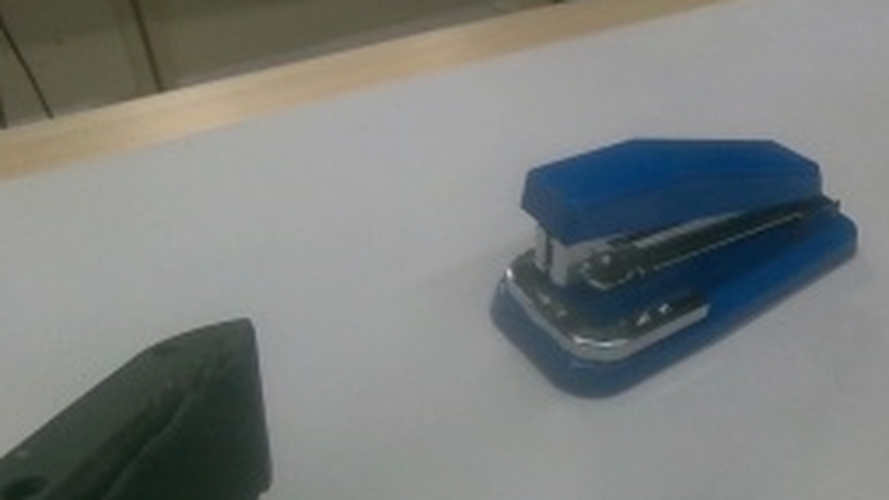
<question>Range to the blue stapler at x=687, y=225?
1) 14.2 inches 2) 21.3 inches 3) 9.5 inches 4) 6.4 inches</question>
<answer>3)</answer>
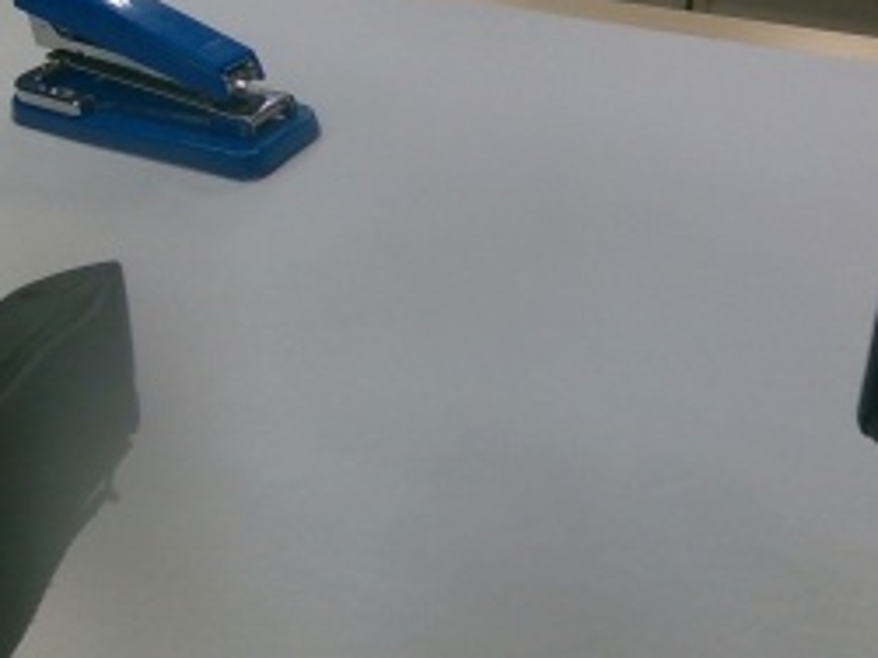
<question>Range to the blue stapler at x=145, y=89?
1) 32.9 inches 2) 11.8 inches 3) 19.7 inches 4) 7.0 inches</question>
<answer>2)</answer>
